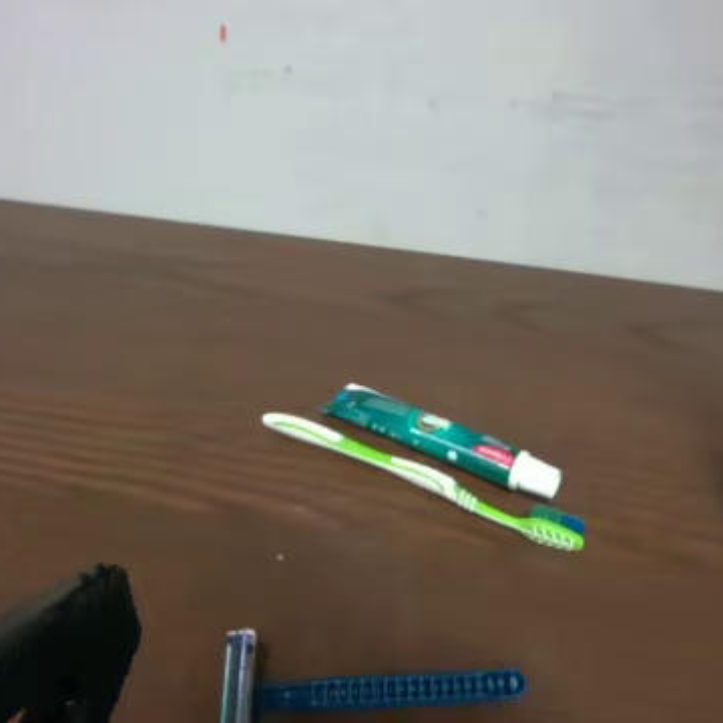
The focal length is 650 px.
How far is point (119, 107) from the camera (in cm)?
56.6
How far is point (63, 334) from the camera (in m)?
0.432
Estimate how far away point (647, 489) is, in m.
0.370
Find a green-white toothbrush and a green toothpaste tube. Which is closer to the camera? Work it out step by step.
Green-white toothbrush: pixel (551, 529), depth ~ 32.3 cm
Green toothpaste tube: pixel (456, 444), depth ~ 35.6 cm
Compare the depths: 32.3 < 35.6
Closer to the camera: green-white toothbrush
